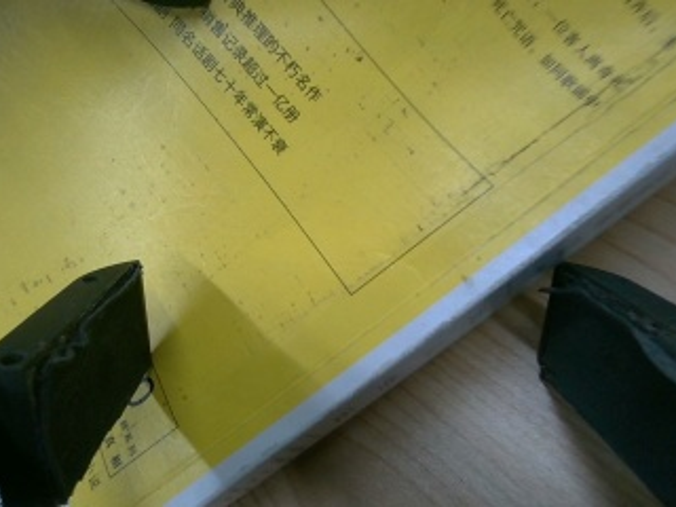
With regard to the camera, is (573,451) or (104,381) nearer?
(104,381)

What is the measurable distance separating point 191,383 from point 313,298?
0.104 feet

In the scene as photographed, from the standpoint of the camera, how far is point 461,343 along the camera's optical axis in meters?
0.111

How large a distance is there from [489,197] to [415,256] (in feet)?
0.061

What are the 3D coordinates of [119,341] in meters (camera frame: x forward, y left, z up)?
(0.074, 0.037, -0.015)

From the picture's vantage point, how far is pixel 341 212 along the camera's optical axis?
0.098 m

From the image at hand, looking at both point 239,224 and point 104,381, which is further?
point 239,224

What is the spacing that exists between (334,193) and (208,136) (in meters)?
0.034

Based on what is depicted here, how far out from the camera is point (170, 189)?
10.5 cm

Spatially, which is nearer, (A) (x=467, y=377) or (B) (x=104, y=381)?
(B) (x=104, y=381)

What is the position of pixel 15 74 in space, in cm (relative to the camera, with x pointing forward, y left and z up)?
(12.3, 9.2, 5.1)

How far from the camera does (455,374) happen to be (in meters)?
0.108

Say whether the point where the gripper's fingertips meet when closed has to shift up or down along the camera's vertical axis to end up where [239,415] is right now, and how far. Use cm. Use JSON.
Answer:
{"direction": "down", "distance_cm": 2.6}

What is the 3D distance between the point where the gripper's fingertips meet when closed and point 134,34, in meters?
0.086

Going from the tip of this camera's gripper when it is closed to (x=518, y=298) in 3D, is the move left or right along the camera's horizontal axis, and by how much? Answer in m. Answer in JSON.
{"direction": "right", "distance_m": 0.042}

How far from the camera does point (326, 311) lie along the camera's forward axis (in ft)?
0.308

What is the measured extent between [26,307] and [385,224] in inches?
3.44

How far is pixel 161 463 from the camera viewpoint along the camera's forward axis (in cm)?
9.3

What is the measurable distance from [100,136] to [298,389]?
0.081 meters

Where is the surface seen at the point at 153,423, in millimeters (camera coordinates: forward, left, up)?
(95, 39, -36)

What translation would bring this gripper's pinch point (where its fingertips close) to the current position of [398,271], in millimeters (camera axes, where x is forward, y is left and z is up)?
(-20, -11, 3)

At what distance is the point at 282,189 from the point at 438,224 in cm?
3.4

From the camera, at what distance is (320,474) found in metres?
0.104

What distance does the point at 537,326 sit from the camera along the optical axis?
0.109 meters

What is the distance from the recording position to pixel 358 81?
0.105m
